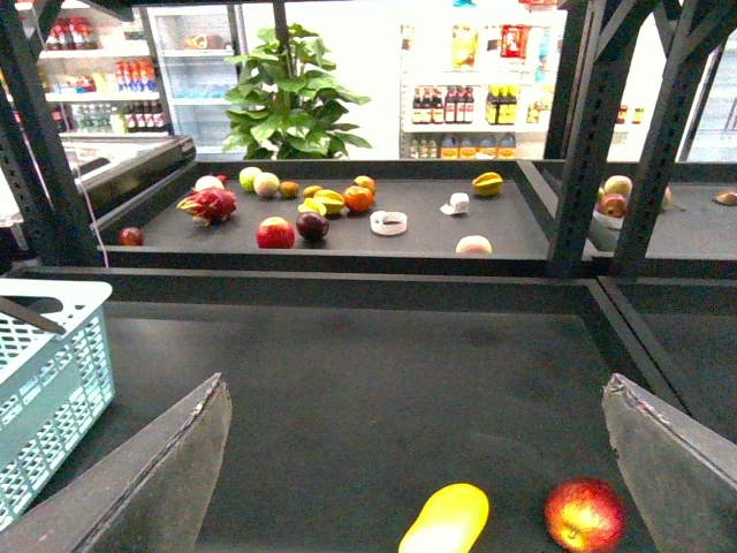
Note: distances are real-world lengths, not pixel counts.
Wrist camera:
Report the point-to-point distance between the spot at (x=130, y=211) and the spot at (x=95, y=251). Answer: roughly 27.9 cm
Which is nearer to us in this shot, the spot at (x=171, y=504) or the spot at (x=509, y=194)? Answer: the spot at (x=171, y=504)
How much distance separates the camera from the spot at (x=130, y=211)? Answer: roughly 126.5 cm
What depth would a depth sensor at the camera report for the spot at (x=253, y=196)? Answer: roughly 149.6 cm
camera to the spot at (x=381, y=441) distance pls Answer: roughly 64.7 cm
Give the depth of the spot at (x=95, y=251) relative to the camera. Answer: roughly 102.1 cm
